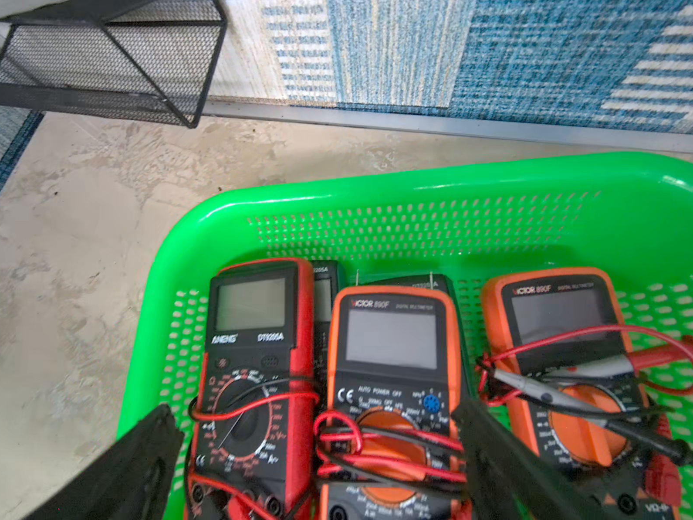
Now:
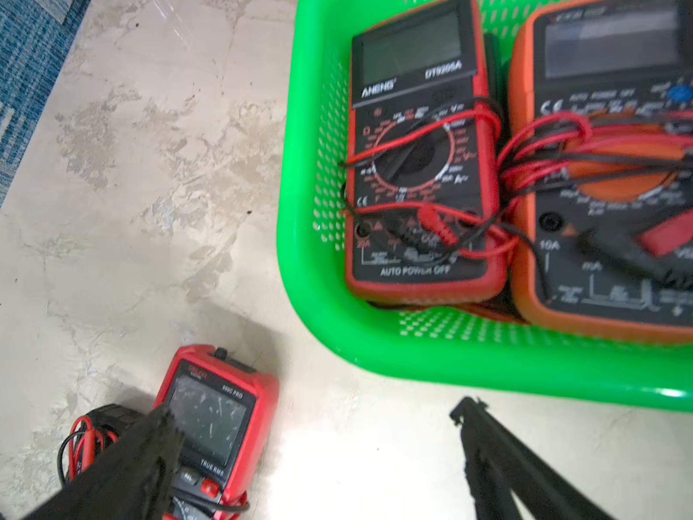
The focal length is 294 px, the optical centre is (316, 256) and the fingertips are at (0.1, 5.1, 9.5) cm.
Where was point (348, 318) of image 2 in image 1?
out of view
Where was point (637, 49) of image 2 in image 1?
[407, 348]
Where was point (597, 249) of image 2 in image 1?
out of view
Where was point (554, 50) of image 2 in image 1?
[353, 334]
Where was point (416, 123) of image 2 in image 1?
[245, 391]
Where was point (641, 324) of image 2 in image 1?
out of view
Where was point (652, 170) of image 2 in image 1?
[406, 484]
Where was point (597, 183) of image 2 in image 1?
[370, 486]
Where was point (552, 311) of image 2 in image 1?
out of view
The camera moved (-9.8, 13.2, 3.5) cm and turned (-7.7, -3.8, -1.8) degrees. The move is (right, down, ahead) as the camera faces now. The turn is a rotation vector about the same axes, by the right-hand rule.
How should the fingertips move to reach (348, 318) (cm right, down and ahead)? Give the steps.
In image 1: out of view, so can't triangulate
Estimated depth ≈ 14.9 cm
Right of the camera ≈ 1.6 cm
Down from the camera ≈ 2.9 cm
From the fingertips = (right, down, depth) - fingertips = (1.6, 2.9, 14.9) - (0.1, 5.1, 9.5) = (1.5, -2.2, 5.4) cm
Is that point where the fingertips would close? no
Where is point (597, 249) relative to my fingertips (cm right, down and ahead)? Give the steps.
In image 1: out of view, so can't triangulate
Estimated depth ≈ 13.7 cm
Right of the camera = (x - centre x) * depth / focal length = (597 - 316) * 13.7 / 294 = 13.1 cm
Down from the camera = (y - centre y) * depth / focal length = (249 - 256) * 13.7 / 294 = -0.3 cm
From the fingertips = (right, down, depth) - fingertips = (13.1, -0.3, 13.7) - (0.1, 5.1, 9.5) = (13.0, -5.4, 4.2) cm
Is that point where the fingertips would close? no
